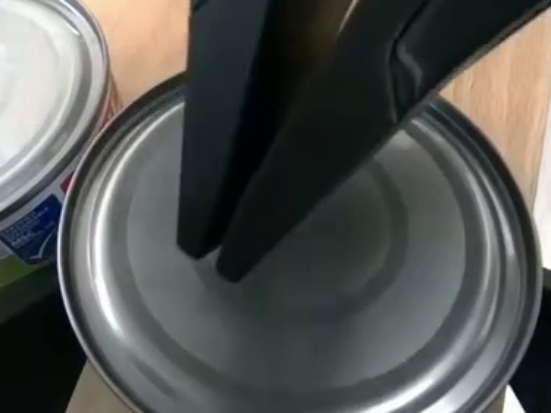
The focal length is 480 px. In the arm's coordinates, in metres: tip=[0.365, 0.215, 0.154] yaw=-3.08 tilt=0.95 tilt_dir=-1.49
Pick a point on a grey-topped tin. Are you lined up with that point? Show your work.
Grey-topped tin: pixel (360, 312)
Where the gripper would land, going straight down: (289, 267)
Error right in the image ≈ 0.009 m
Error up in the image ≈ -0.022 m
Image right, in the arm's axes = (cos(yaw), sin(yaw)) = (cos(-3.08), sin(-3.08)) = (-0.998, -0.062)
Image up, in the arm's axes = (-sin(yaw), cos(yaw)) = (0.062, -0.998)
Move = error right × image right + error up × image up = 0.009 × (-0.998, -0.062) + (-0.022) × (0.062, -0.998) = (-0.010, 0.021) m
New position = tip + move = (0.365, 0.215) + (-0.010, 0.021) = (0.355, 0.236) m
Length of the move = √((-0.010)² + 0.021²) = 0.023 m
Lined up (within 0.02 m)? 0.023 ≥ 0.02, so no
